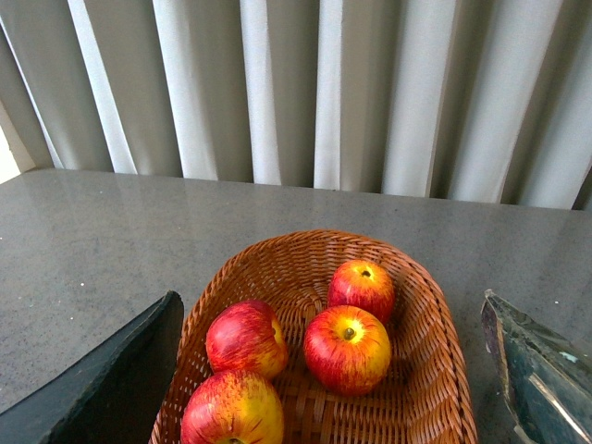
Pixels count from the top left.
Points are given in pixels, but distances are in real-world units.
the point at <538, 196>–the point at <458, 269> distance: 0.288 metres
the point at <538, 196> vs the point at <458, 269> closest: the point at <458, 269>
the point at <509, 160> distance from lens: 0.616 metres
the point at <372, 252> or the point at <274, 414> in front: the point at <274, 414>
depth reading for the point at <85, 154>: 0.797 metres
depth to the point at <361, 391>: 0.303 metres
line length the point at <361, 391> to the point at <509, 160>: 0.503 metres
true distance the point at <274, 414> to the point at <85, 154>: 0.759 metres
